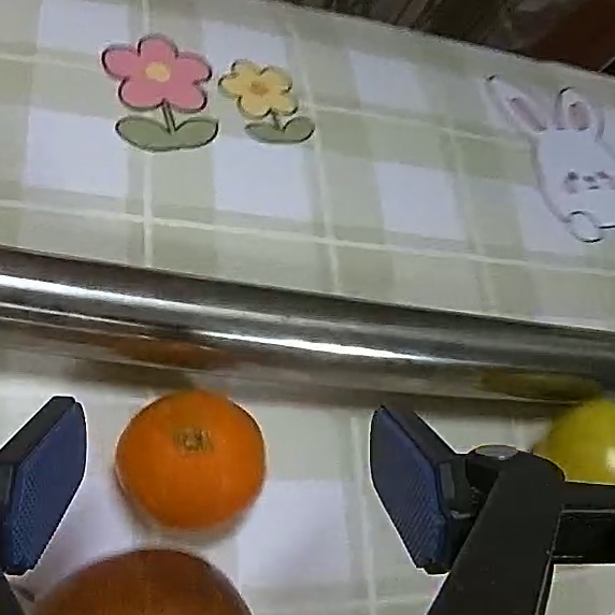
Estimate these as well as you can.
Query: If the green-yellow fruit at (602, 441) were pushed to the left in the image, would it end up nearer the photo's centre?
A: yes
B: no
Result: A: yes
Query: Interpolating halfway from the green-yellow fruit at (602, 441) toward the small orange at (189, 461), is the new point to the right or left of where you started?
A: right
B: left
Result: B: left
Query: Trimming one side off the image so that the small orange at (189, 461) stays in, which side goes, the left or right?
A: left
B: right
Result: B: right
